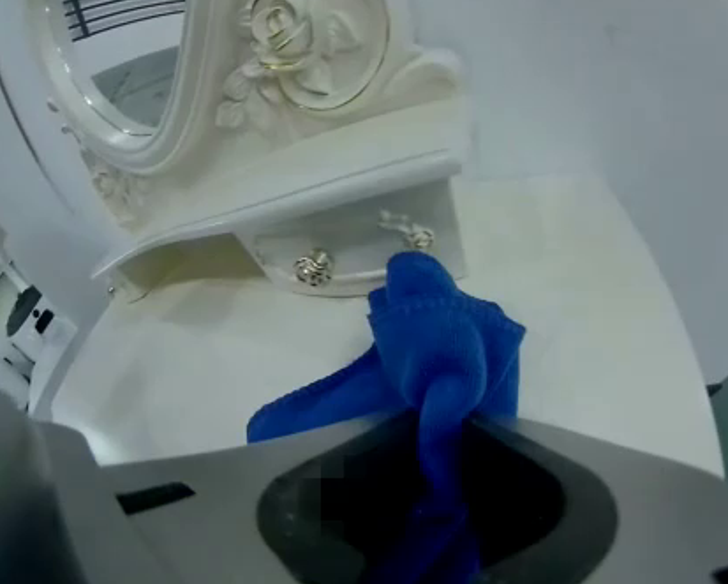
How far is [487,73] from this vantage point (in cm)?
15.9

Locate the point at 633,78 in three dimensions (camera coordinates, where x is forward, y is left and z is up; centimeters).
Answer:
(9.9, -19.1, 16.9)

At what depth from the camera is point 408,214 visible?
136 millimetres

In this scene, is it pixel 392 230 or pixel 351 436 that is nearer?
pixel 351 436

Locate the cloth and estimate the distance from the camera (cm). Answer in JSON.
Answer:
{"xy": [439, 348], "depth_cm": 9.5}

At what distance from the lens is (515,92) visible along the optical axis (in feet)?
0.522

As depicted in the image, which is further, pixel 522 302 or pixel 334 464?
pixel 522 302

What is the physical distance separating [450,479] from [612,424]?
0.233 feet

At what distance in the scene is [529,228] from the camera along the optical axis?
6.47 inches

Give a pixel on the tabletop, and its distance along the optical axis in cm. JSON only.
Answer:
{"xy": [593, 300], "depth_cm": 10.8}

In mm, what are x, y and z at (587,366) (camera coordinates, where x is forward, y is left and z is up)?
(91, -99, -36)

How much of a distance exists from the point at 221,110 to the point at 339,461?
0.334 metres

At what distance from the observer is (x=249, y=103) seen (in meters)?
0.238

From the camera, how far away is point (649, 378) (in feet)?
0.232

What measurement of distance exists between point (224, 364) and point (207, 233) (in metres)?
0.112

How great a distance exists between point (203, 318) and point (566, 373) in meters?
0.340

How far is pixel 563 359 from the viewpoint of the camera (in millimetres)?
99

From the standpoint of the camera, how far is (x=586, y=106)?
136mm

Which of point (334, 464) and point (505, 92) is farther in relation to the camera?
point (505, 92)
